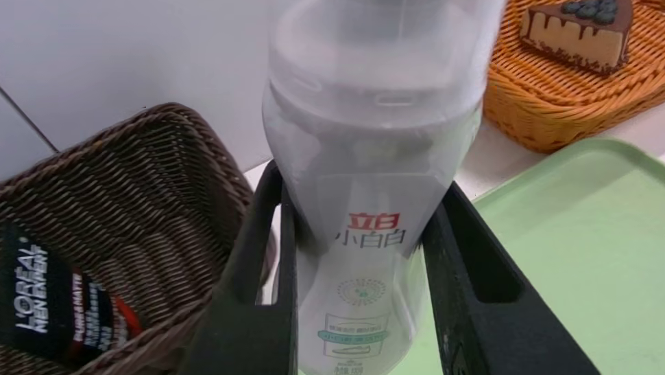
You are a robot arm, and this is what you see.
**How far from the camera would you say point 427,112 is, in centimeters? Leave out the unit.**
10.2

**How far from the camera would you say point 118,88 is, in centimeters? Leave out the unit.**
33.7

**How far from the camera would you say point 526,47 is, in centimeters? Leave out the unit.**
46.5

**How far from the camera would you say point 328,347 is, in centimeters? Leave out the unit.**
15.8

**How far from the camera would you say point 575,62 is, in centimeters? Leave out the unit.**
43.0

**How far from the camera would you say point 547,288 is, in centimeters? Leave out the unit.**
30.8

